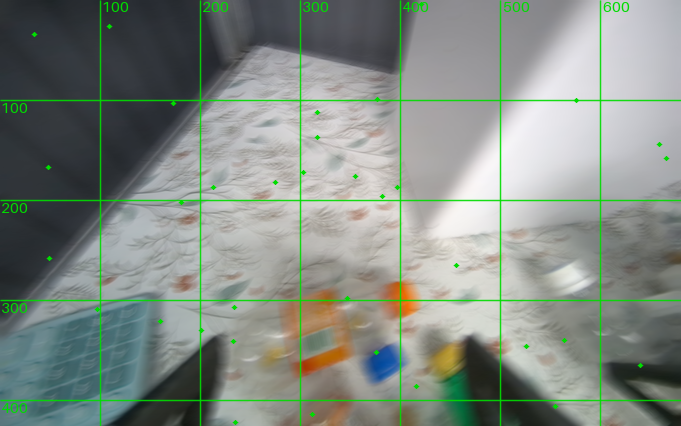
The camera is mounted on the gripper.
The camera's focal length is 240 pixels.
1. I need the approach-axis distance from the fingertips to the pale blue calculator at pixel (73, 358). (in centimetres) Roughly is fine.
7 centimetres
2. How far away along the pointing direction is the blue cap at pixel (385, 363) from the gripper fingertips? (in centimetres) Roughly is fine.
6 centimetres
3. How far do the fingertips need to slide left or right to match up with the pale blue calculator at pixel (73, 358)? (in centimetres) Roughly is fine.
22 centimetres to the left
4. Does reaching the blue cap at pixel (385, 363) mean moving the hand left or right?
right
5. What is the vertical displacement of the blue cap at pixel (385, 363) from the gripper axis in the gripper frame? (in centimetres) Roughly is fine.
10 centimetres down
